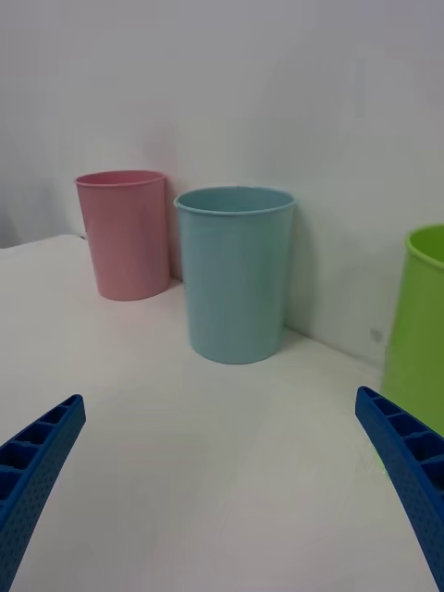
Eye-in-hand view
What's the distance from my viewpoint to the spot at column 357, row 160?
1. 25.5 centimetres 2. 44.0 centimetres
2
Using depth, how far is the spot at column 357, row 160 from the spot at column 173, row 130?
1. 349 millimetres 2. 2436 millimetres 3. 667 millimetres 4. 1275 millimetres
1
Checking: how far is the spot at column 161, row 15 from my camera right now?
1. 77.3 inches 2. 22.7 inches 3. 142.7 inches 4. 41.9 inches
2
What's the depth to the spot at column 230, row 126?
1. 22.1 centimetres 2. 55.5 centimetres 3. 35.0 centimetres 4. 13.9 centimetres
2
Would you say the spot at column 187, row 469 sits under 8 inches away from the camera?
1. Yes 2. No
2
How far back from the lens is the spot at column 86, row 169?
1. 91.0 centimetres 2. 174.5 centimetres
1
